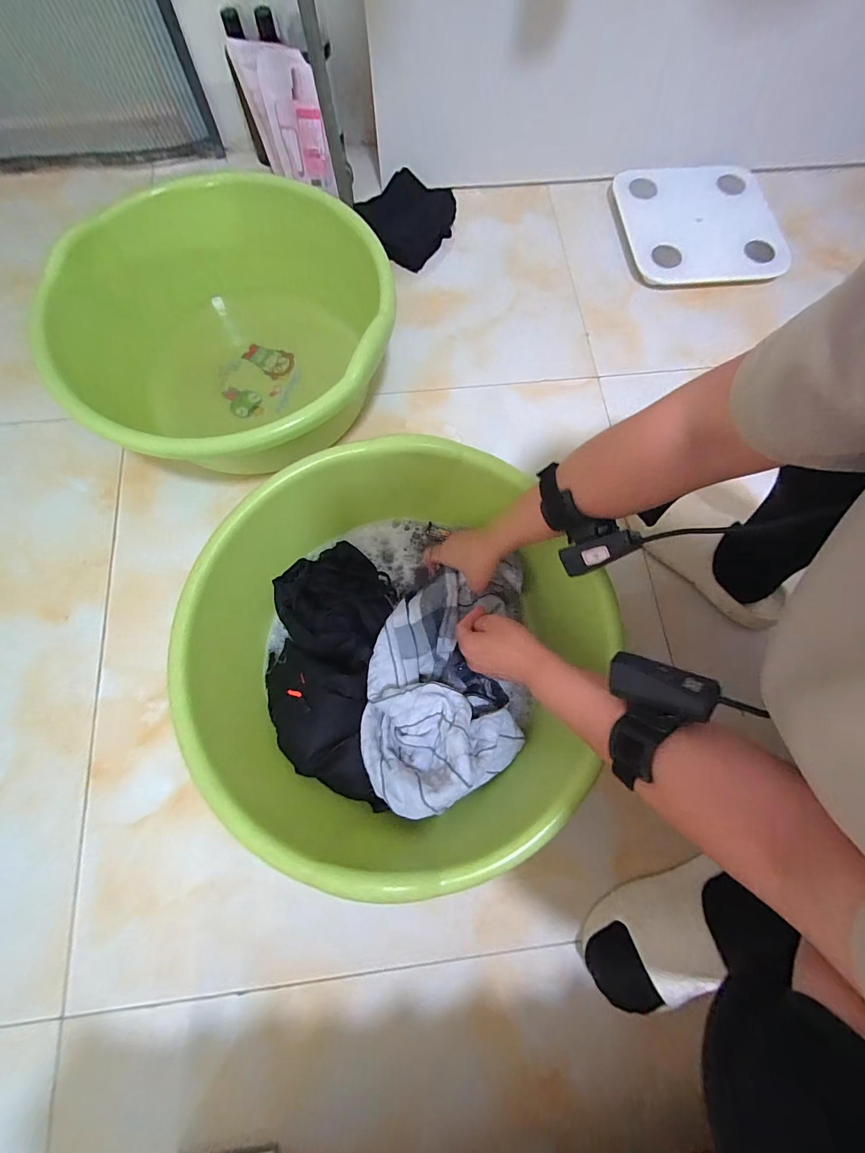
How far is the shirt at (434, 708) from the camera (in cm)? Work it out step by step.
Edges: (444, 569), (444, 813)
Actual size ≈ 29.4 cm
Apparent size = 813 - 569 = 244 px
Focal length ≈ 400 px
Distance from the camera = focal length × actual size / apparent size = 400 × 29.4 / 244 = 48.2 cm
